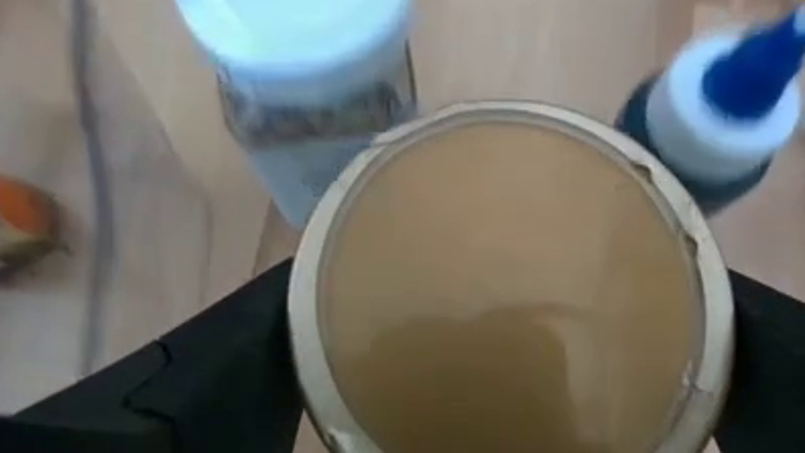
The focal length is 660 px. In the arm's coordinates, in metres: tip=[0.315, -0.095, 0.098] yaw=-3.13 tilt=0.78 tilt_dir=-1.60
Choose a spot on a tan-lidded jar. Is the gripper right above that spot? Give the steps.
Tan-lidded jar: pixel (509, 313)
Going straight down, the gripper lands at: (501, 293)
Gap right in the picture ~ -0.002 m
Gap up in the picture ~ -0.008 m
Picture right, in the arm's axes = (cos(yaw), sin(yaw)) = (cos(-3.13), sin(-3.13)) = (-1.000, -0.012)
Picture up, in the arm's axes = (-sin(yaw), cos(yaw)) = (0.012, -1.000)
Move = gap right * picture right + gap up * picture up = -0.002 * (-1.000, -0.012) + (-0.008) * (0.012, -1.000) = (0.002, 0.008) m
Goal = tip + move = (0.315, -0.095) + (0.002, 0.008) = (0.317, -0.087) m
Distance to move = sqrt(0.002**2 + 0.008**2) = 0.008 m
Lined up (within 0.02 m)? 0.008 < 0.02, so yes
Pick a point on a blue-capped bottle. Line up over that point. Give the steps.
Blue-capped bottle: pixel (730, 112)
Going straight down, the gripper lands at: (501, 293)
Gap right in the picture ~ 0.046 m
Gap up in the picture ~ 0.036 m
Picture right, in the arm's axes = (cos(yaw), sin(yaw)) = (cos(-3.13), sin(-3.13)) = (-1.000, -0.012)
Picture up, in the arm's axes = (-sin(yaw), cos(yaw)) = (0.012, -1.000)
Move = gap right * picture right + gap up * picture up = 0.046 * (-1.000, -0.012) + 0.036 * (0.012, -1.000) = (-0.046, -0.037) m
Goal = tip + move = (0.315, -0.095) + (-0.046, -0.037) = (0.269, -0.132) m
Distance to move = sqrt((-0.046)**2 + (-0.037)**2) = 0.059 m
Lined up before moving (within 0.02 m)? 0.059 >= 0.02, so no
